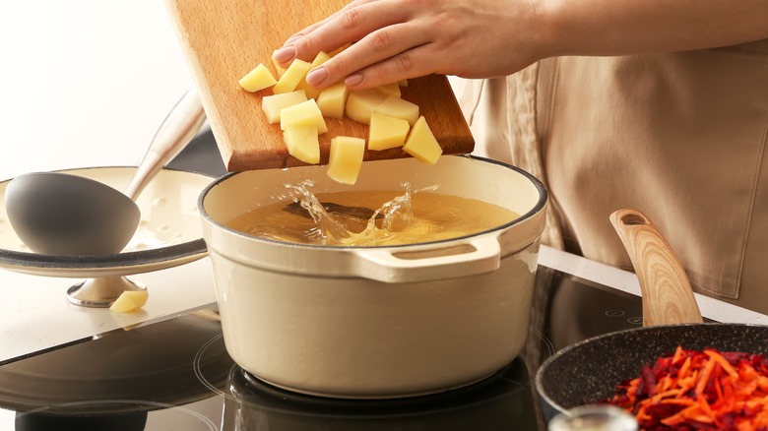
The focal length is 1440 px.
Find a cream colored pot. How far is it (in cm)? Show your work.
Pixel: (376, 285)
Edge pixels: (217, 294), (533, 277)
Span in pixels = √((533 − 217)² + (294 − 277)²) = 316 px
Actual span ≈ 21.3 cm
Distance = focal length × actual span ÷ span in pixels = 1440 × 21.3 ÷ 316 = 97.1 cm
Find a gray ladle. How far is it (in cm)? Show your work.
Pixel: (96, 206)
Edge pixels: (40, 253), (202, 111)
Span in pixels = √((202 − 40)² + (253 − 111)²) = 215 px
Actual span ≈ 17.6 cm
Distance = focal length × actual span ÷ span in pixels = 1440 × 17.6 ÷ 215 = 117.9 cm
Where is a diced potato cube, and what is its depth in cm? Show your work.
Pixel: (422, 143)
Edge pixels: (414, 124), (431, 163)
Span in pixels = √((431 − 414)² + (163 − 124)²) = 43 px
Actual span ≈ 3.3 cm
Distance = focal length × actual span ÷ span in pixels = 1440 × 3.3 ÷ 43 = 110.5 cm
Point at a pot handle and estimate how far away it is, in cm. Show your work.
Pixel: (431, 262)
Edge pixels: (358, 268), (500, 255)
Span in pixels = √((500 − 358)² + (268 − 255)²) = 143 px
Actual span ≈ 9.0 cm
Distance = focal length × actual span ÷ span in pixels = 1440 × 9.0 ÷ 143 = 90.6 cm
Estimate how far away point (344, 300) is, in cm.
94.2
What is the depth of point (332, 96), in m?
1.105
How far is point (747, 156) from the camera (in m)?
1.256
